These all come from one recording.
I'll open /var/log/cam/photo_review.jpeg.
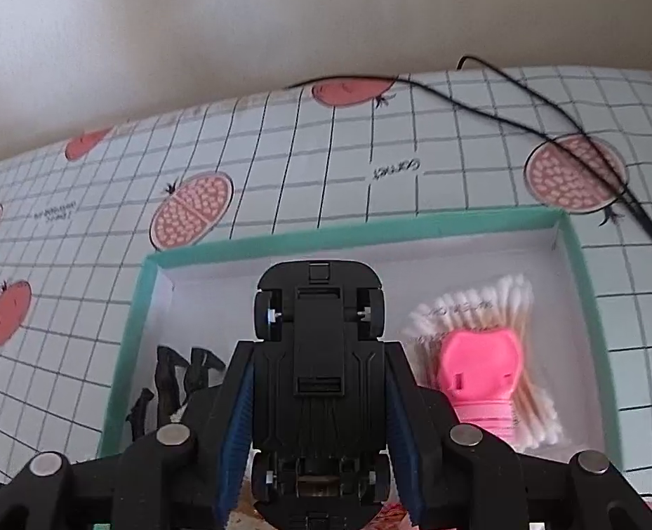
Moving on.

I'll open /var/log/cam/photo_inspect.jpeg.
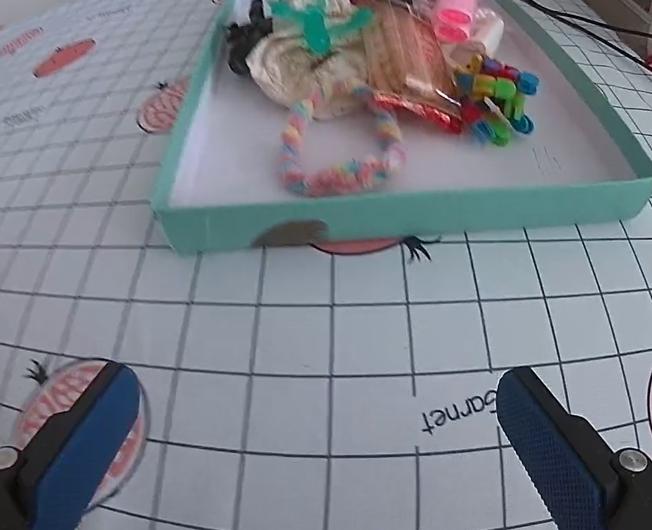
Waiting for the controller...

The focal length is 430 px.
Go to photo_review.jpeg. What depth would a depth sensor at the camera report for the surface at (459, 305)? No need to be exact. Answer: 7 in
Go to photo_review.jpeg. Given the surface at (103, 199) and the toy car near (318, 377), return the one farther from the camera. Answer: the surface at (103, 199)
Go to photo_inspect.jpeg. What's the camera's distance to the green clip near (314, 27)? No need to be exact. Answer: 9 in
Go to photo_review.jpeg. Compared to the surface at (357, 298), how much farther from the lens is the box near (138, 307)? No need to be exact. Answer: 4 in
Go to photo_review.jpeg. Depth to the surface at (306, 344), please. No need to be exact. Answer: 4 in
